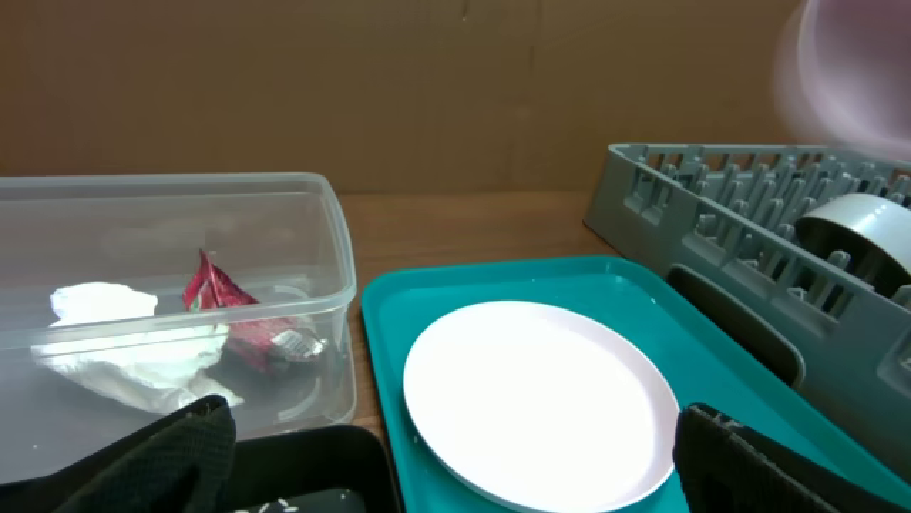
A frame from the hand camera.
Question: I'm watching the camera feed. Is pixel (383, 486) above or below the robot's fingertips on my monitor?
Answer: below

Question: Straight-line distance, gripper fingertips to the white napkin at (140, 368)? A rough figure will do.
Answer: 255 millimeters

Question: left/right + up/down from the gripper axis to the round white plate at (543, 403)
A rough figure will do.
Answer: right by 60 millimeters, down by 159 millimeters

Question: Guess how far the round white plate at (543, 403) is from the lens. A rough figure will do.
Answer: 320 millimeters

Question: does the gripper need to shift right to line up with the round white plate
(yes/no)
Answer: yes

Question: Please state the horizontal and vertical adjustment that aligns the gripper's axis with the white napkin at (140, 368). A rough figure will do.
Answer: left by 185 millimeters, down by 104 millimeters

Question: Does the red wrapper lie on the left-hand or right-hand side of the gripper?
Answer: left

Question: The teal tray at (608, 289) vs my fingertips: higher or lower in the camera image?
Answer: higher

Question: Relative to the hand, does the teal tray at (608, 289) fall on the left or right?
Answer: right

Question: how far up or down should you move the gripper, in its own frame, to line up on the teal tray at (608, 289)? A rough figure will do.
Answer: down by 162 millimeters

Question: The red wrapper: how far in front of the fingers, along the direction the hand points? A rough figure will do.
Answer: 127 millimeters

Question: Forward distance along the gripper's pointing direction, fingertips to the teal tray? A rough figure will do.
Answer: 335 millimeters

